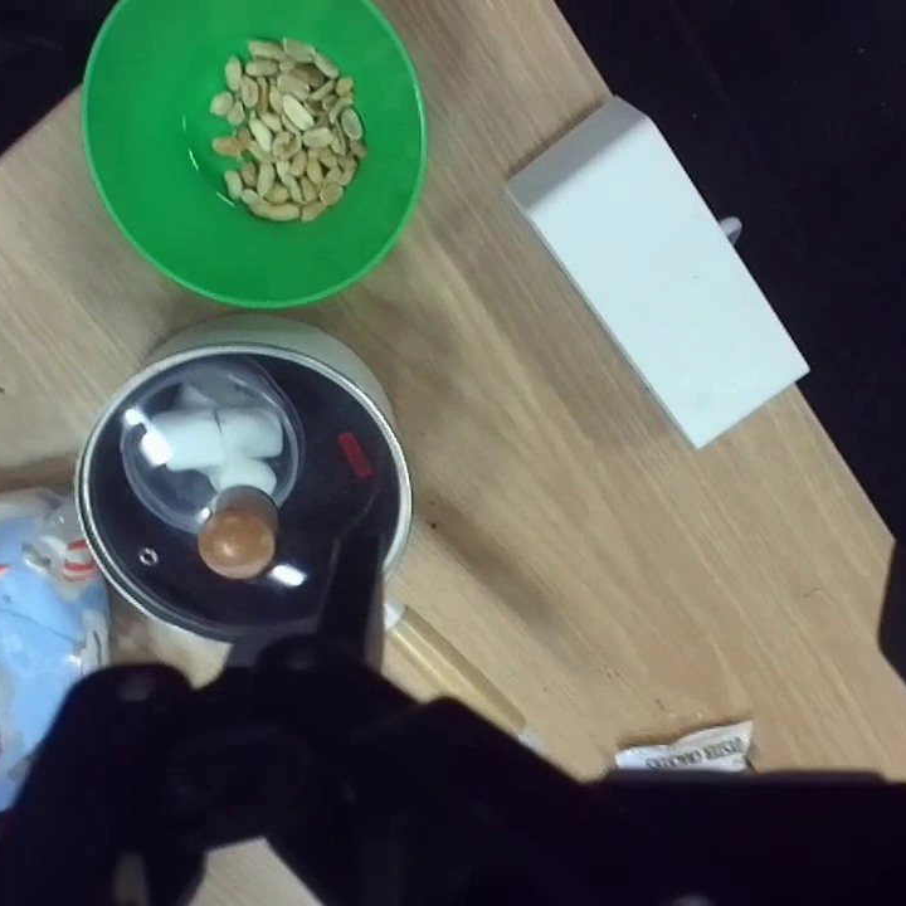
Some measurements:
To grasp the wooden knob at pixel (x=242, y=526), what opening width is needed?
3.5 centimetres
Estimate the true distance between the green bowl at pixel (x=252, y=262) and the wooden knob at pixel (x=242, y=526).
14.0 centimetres
